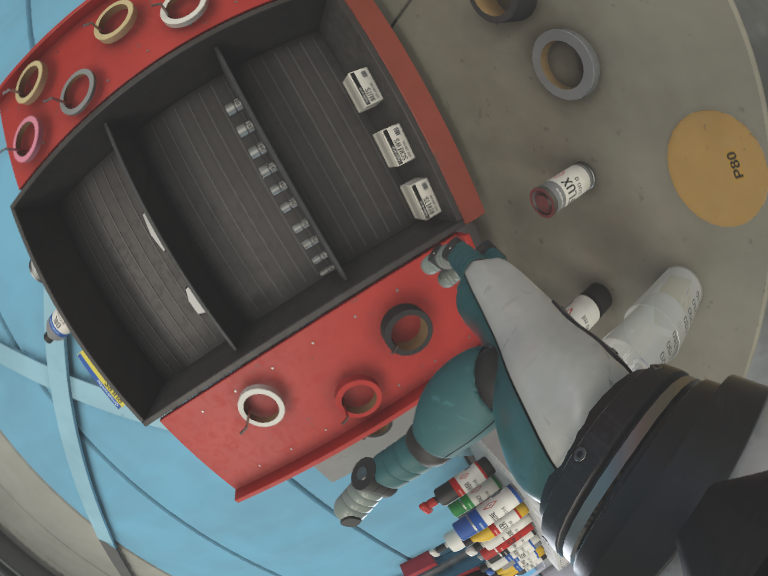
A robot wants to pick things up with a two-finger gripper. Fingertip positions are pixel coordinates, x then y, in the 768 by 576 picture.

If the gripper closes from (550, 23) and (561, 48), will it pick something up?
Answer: Yes

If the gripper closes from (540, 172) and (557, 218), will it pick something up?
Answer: Yes

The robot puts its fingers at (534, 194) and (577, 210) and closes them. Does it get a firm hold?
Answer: Yes

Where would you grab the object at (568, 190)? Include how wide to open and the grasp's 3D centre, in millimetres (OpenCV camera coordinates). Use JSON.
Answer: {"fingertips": [[541, 175], [567, 214]], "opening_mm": 71, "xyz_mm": [257, -141, 412]}

